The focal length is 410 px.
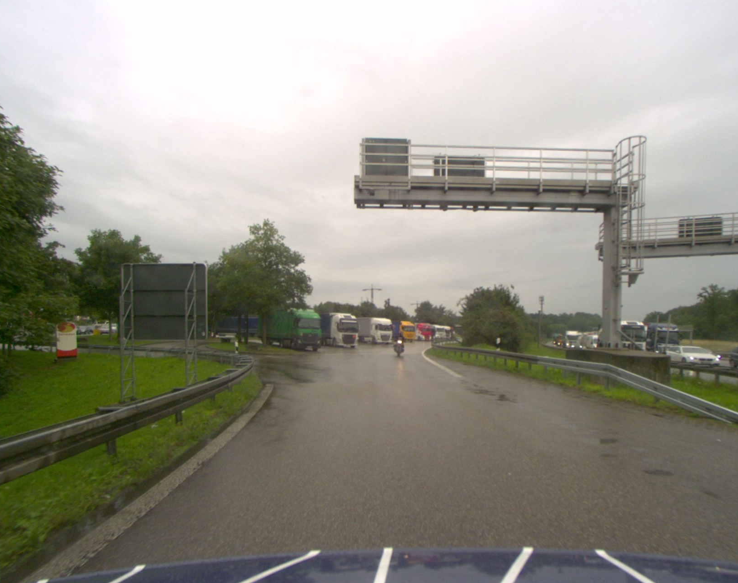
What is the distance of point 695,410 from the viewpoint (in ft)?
23.9

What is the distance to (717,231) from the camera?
62.5ft

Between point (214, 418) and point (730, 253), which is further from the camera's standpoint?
point (730, 253)

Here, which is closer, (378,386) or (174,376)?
(378,386)

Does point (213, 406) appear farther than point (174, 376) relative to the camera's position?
No

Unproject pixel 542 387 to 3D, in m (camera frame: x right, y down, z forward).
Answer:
(5.20, 2.87, 11.79)

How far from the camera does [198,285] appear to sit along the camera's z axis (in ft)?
40.8

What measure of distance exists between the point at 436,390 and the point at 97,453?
9.01 m

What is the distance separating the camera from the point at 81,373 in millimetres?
24872

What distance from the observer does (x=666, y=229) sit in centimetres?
1960

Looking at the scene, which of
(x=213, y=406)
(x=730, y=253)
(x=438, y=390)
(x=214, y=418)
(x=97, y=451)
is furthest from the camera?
(x=730, y=253)

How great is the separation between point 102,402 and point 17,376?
37.1 feet

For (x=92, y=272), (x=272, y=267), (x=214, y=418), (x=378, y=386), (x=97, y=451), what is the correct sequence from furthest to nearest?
(x=92, y=272), (x=272, y=267), (x=378, y=386), (x=214, y=418), (x=97, y=451)

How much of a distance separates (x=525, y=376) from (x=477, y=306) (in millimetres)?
19174

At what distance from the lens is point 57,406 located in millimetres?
18615

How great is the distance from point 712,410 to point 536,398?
137 inches

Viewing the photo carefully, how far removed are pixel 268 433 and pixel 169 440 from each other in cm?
158

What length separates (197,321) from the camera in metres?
12.3

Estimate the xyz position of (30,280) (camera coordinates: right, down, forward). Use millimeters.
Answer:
(-5606, -143, 7272)

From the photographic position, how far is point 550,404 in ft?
29.8

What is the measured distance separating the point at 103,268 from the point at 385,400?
41.9 m

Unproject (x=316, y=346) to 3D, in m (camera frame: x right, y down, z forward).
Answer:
(-4.70, 5.26, 38.66)

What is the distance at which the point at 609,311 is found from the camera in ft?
43.1
